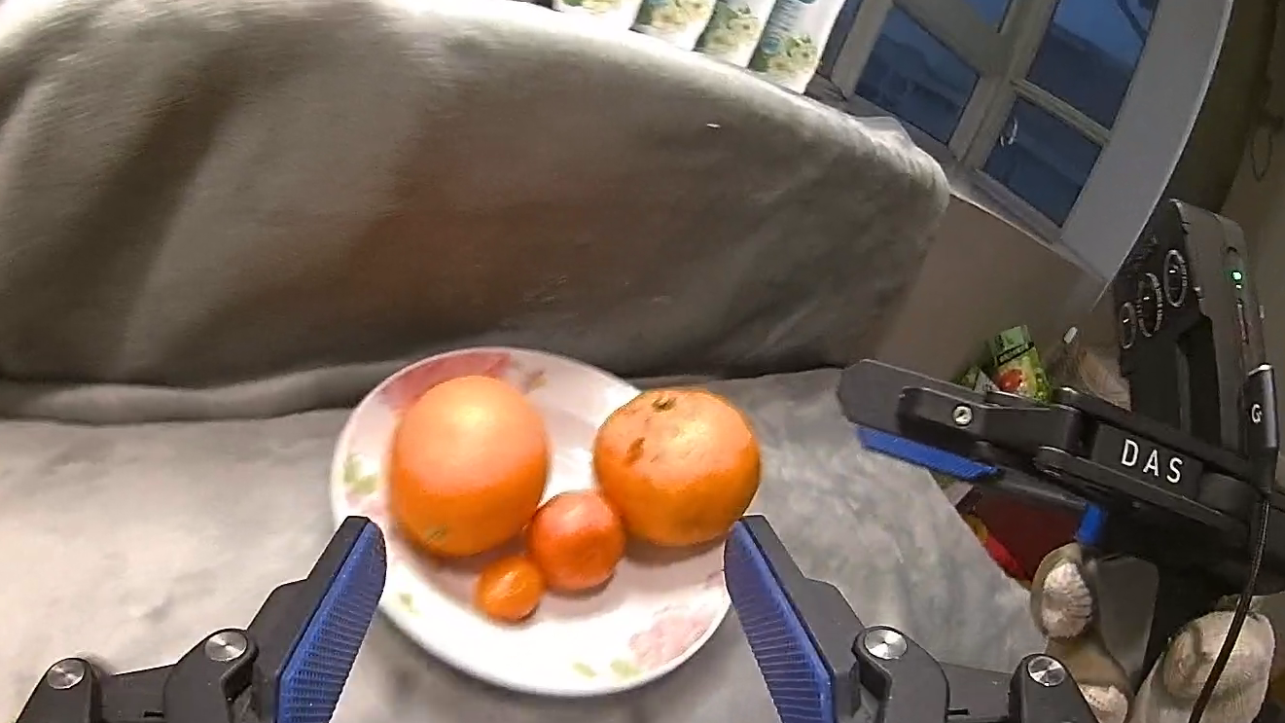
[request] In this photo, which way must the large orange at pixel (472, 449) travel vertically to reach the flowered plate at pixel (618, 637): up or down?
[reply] down
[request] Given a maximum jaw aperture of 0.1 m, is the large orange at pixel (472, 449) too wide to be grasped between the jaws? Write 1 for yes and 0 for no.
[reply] 0
